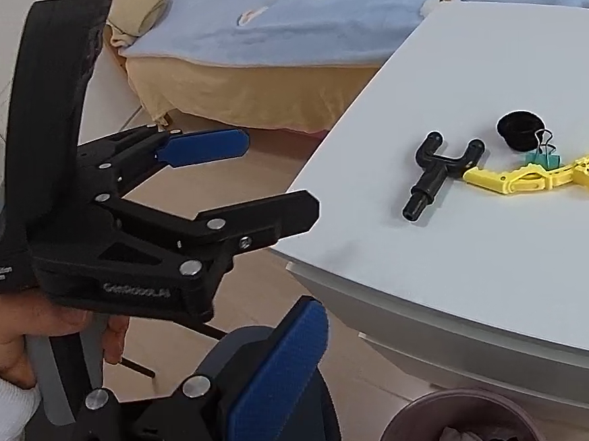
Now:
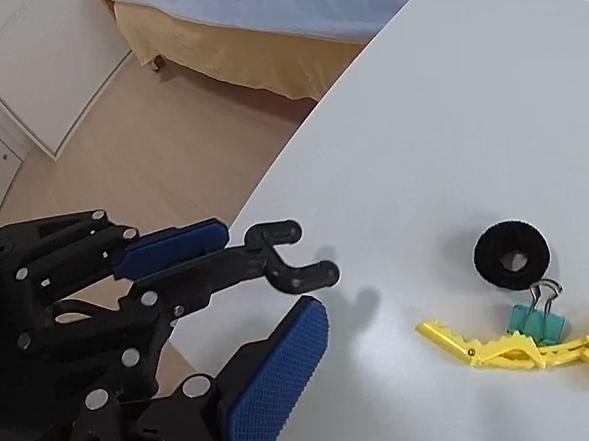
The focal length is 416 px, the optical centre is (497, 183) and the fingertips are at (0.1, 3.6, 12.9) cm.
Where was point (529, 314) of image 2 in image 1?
[536, 155]
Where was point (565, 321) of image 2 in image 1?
[560, 158]
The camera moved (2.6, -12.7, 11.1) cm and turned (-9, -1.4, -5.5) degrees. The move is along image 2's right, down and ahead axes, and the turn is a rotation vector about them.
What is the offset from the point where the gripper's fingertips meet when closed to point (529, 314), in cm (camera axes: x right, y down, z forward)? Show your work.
Match in image 1: (536, 155)
Lens distortion: small
Corrected for the turn = (536, 155) rotated by (9, 1.4, 5.5) degrees = (553, 93)
Parallax in y = 93 - 314 = -221 px
Pixels from centre = 93 - 183 = -90 px
Depth = (focal length × move down - pixels from centre × move ahead) / parallax = (416 × (-12.7) - (-90) × 11.1) / (-221) = (-5283.2 - (-999)) / (-221) = -4284.2 / (-221) = 19.4 cm
Right of the camera ≈ 1.6 cm
Down from the camera ≈ 6.4 cm
From the fingertips = (right, down, depth) - fingertips = (1.6, 6.4, 19.4) - (0.1, 3.6, 12.9) = (1.5, 2.8, 6.5) cm
Would closing now pinch that exact spot? no
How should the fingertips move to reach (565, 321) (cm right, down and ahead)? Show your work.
Match in image 1: (560, 158)
Lens distortion: small
Corrected for the turn = (560, 158) rotated by (9, 1.4, 5.5) degrees = (577, 98)
Parallax in y = 98 - 321 = -223 px
Pixels from centre = 98 - 183 = -85 px
Depth = (focal length × move down - pixels from centre × move ahead) / parallax = (416 × (-12.7) - (-85) × 11.1) / (-223) = (-5283.2 - (-943.5)) / (-223) = -4339.7 / (-223) = 19.5 cm
Right of the camera ≈ 3.3 cm
Down from the camera ≈ 6.8 cm
From the fingertips = (right, down, depth) - fingertips = (3.3, 6.8, 19.5) - (0.1, 3.6, 12.9) = (3.2, 3.2, 6.6) cm
Would closing now pinch that exact spot? no
